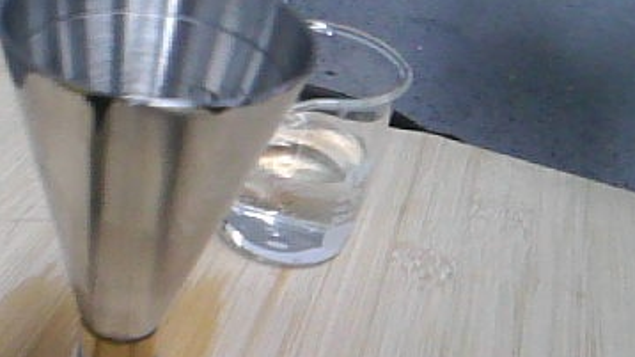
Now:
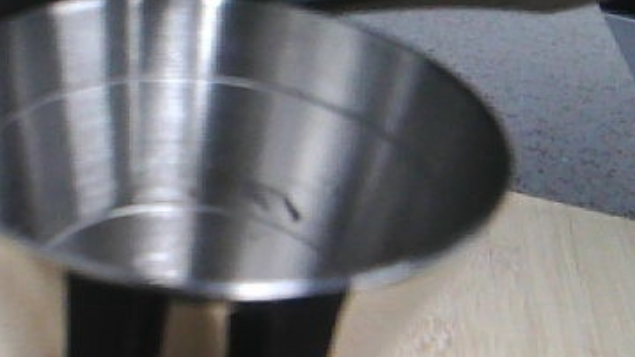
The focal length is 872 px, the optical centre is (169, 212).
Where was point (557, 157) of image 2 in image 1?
[606, 144]
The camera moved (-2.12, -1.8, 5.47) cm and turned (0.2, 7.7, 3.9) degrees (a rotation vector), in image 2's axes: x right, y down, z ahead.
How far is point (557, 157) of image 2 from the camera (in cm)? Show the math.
Match in image 1: (606, 144)
Lens distortion: small
With the camera's turn undone = (606, 144) rotated by (-0.2, -7.7, -3.9) degrees = (463, 127)
Shift in x = 463 − 557 = -94 px
Pixels from centre = 463 − 169 = 294 px
Depth = (focal length × move right − pixels from centre × move ahead) ÷ shift = (872 × (-2.12) − 294 × 5.47) ÷ (-94) = (-1848.64 − 1608.18) ÷ (-94) = -3456.82 ÷ (-94) = 36.8 cm
